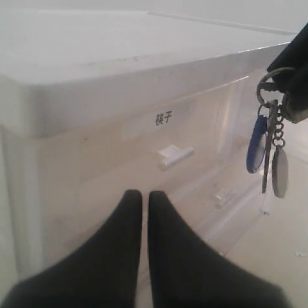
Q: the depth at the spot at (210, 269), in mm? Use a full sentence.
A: Seen from the camera, the spot at (210, 269) lies at a depth of 67 millimeters.
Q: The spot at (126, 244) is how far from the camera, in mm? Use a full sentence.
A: In camera coordinates, the spot at (126, 244) has a depth of 78 millimeters.
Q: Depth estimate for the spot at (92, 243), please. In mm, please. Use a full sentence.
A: Along the camera's viewing axis, the spot at (92, 243) is 78 millimeters out.
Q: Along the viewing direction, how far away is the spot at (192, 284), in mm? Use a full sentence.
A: The image puts the spot at (192, 284) at a depth of 61 millimeters.
